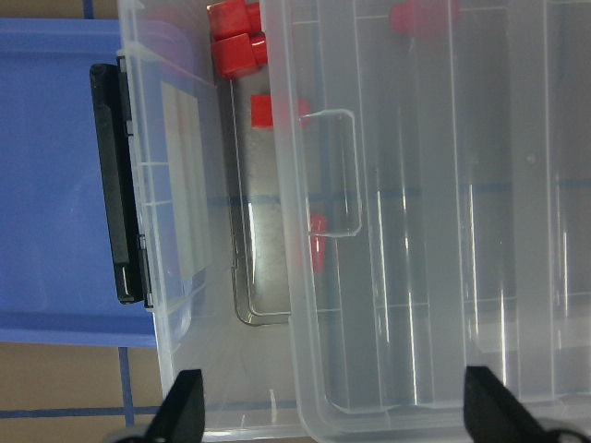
> what depth is pixel x=331, y=19 at
437 mm
> what depth is pixel x=510, y=136 at
451 mm
> what depth is pixel x=147, y=289 at
311 mm
> what depth is pixel x=319, y=308 at
477 mm
> what depth is pixel x=361, y=66 at
443 mm
> what depth is pixel x=509, y=211 at
460 mm
> I'd like the distance from the camera to pixel x=401, y=161.
456 mm
